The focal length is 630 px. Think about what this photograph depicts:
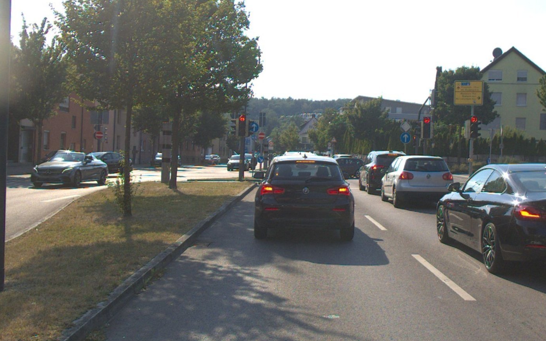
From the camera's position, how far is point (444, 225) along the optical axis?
10944 mm

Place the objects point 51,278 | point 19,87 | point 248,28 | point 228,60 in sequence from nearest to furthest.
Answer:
point 51,278, point 228,60, point 248,28, point 19,87

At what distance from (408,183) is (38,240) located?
10940 millimetres

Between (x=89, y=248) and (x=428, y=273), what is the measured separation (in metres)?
4.62

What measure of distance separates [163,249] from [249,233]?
3.05 metres

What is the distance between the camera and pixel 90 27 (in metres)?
11.6

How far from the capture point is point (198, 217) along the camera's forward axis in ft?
44.2

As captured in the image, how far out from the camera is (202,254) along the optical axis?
30.8 ft

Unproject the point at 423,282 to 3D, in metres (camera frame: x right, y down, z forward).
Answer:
(1.81, 1.29, 7.56)

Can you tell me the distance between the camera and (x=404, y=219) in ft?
48.5

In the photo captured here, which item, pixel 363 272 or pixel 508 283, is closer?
pixel 508 283

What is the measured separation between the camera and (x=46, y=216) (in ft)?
47.2

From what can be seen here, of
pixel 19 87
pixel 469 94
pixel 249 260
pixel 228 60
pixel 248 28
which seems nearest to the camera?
pixel 249 260

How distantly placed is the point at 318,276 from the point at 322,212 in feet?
9.03

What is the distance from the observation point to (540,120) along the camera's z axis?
59.4 metres

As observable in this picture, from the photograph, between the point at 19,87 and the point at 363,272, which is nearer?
the point at 363,272

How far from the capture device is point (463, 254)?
9910 millimetres

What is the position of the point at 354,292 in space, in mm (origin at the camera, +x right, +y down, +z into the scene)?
(901, 1277, 6984)

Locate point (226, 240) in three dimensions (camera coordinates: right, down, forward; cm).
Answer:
(-81, 115, 1102)

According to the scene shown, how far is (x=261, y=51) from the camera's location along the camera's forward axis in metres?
23.1

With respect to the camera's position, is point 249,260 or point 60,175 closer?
point 249,260

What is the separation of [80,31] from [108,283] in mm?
6450

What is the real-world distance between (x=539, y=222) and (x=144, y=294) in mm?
4535
